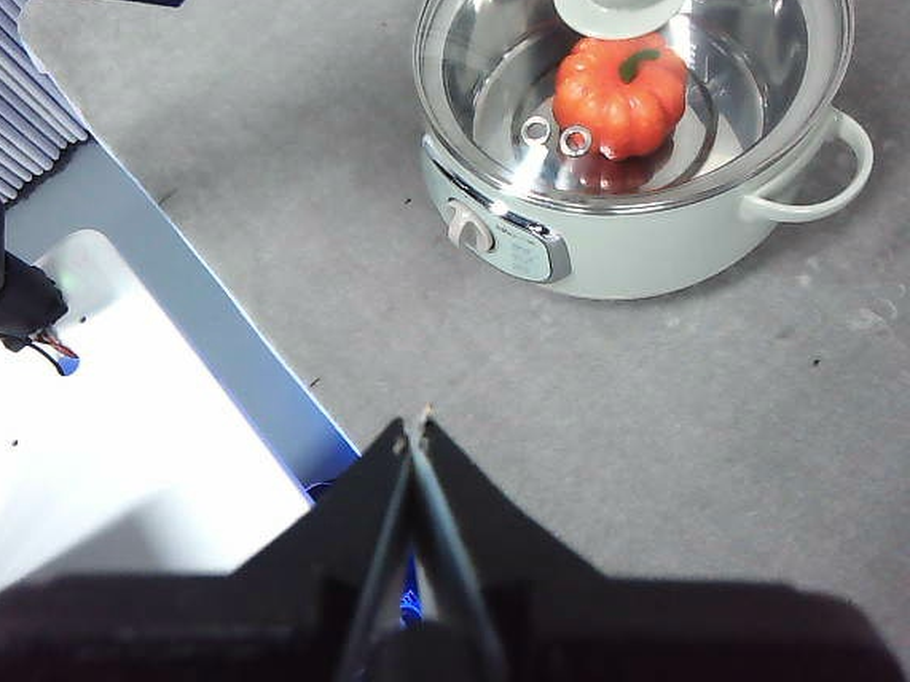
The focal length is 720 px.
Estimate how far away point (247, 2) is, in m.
0.683
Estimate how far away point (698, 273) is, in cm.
44.0
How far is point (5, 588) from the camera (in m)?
0.505
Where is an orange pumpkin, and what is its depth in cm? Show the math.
Location: (620, 88)
Opposite edges: (553, 102), (684, 93)
Apparent span = √((684 - 553)² + (102 - 93)²) = 131 px
Physical span ≈ 7.8 cm
Depth = focal length · physical span / apparent span = 720 · 7.8 / 131 = 42.9 cm
